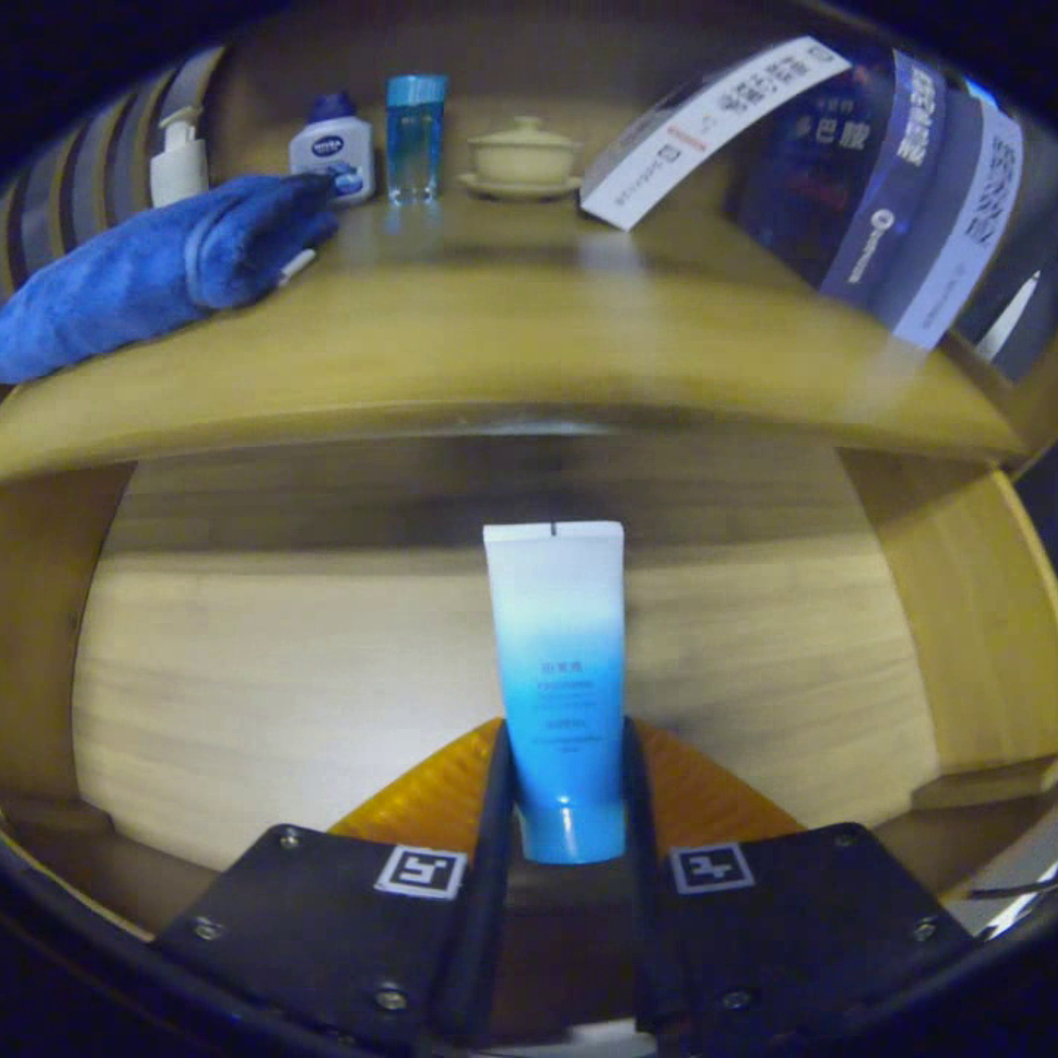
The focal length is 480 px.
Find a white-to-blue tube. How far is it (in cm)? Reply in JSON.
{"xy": [556, 676], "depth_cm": 11.7}
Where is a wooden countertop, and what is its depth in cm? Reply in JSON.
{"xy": [532, 351], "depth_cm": 12.8}
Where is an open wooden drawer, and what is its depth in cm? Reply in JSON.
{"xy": [238, 691], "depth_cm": 17.1}
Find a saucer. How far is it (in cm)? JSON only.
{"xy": [523, 191], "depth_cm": 22.3}
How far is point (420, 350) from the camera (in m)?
0.124
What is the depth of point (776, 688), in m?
0.203
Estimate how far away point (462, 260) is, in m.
0.163
